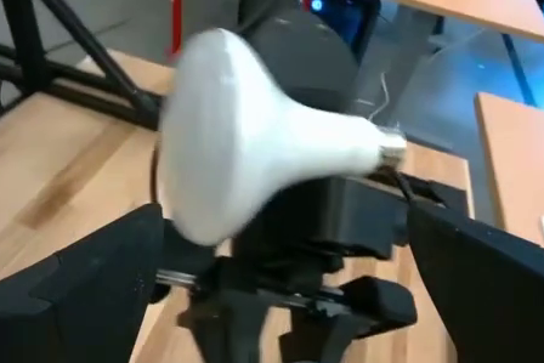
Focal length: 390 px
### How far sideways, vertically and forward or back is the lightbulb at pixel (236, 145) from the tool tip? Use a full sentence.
Expressed in the hand's own frame, the displacement to the lightbulb at pixel (236, 145) is 1.9 centimeters left, 0.9 centimeters up and 3.9 centimeters forward.

